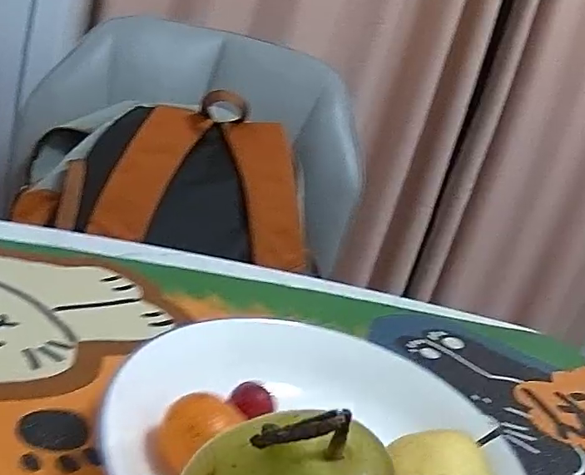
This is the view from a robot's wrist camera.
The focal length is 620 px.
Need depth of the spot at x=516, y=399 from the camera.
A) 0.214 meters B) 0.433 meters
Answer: B
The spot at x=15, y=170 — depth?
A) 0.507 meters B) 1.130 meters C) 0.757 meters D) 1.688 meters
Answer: C
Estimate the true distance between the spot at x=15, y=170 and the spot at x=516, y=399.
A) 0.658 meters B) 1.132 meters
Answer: A
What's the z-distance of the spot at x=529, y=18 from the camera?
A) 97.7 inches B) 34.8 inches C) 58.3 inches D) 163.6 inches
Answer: C
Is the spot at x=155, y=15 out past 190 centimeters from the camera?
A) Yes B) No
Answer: B
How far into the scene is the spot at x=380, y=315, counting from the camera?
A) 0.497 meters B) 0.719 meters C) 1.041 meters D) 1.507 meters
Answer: A
